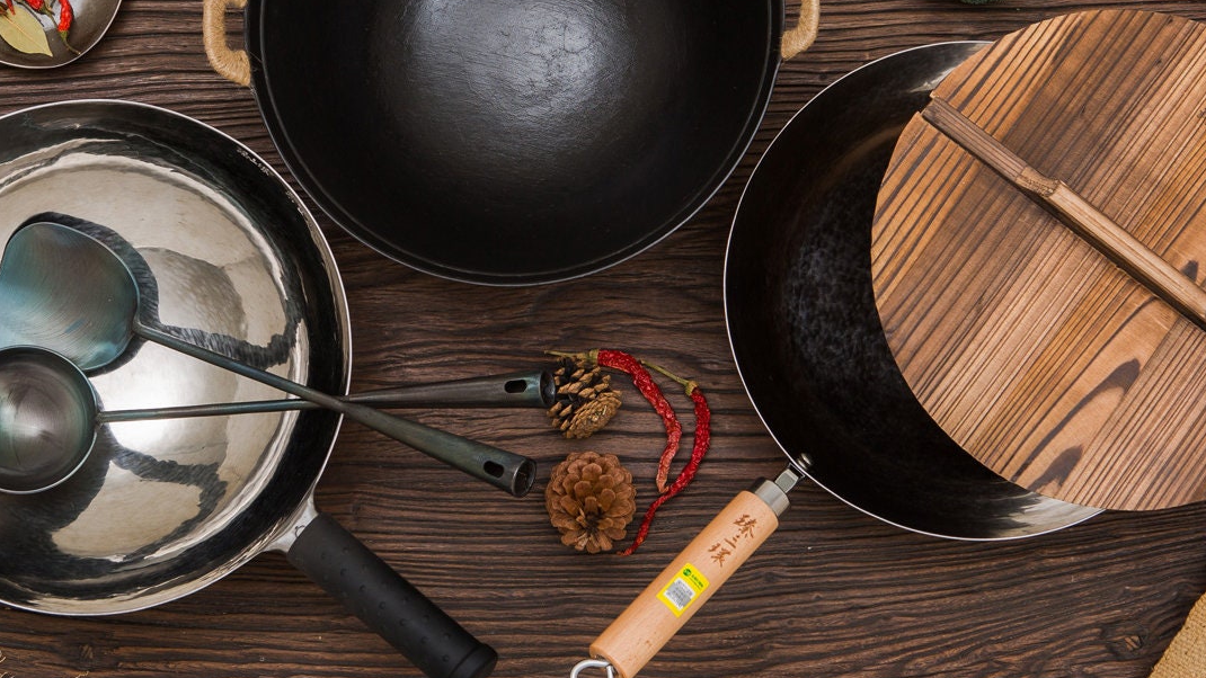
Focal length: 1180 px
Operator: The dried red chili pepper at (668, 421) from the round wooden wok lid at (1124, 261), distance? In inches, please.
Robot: I get 12 in.
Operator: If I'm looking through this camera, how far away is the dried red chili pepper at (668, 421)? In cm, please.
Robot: It's about 78 cm away.
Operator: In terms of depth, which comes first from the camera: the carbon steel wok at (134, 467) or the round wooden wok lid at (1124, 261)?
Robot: The round wooden wok lid, by the look of it.
